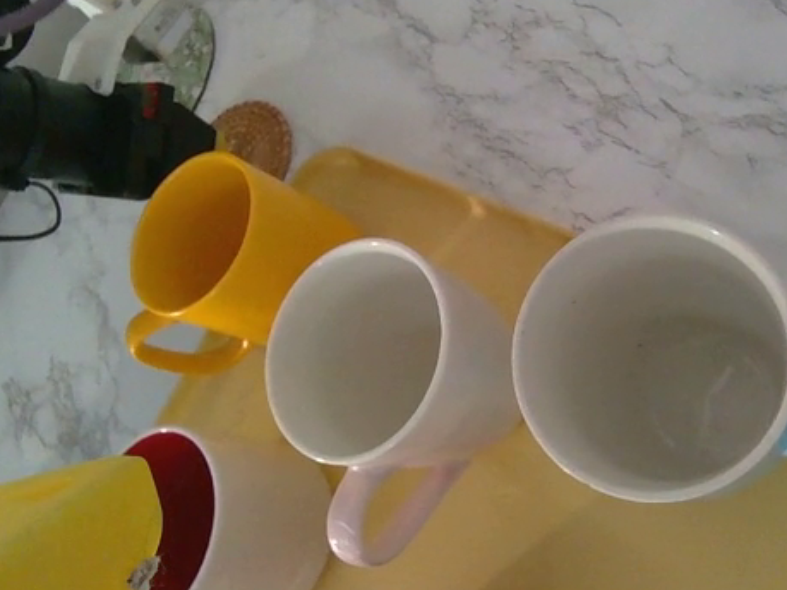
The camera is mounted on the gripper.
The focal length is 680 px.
<question>If the arms must not cross, with one working from the image's left and the other from its right, which object goes to the right arm, the yellow cup at 225,235 or the pink handle at 355,493?</question>
<answer>The pink handle</answer>
<question>If someone wrongly assumed the yellow cup at 225,235 and the pink handle at 355,493 were equally far from the camera, would they overestimate or underestimate how big the yellow cup at 225,235 is compared with the pink handle at 355,493?</question>
<answer>Underestimate</answer>
<question>Suppose the light blue cup at 660,364 got nudged directly away from the yellow cup at 225,235. Would it move to the left or right in the image?</question>
<answer>Right</answer>
<question>Sweeping a vertical line from the image's left edge toward its right, would it reach the light blue cup at 660,364 before the pink handle at 355,493?</question>
<answer>No</answer>
<question>Applying a synthetic depth-of-field filter focused right near the lens, which would lose less detail, the pink handle at 355,493 or the yellow cup at 225,235?</question>
<answer>The pink handle</answer>
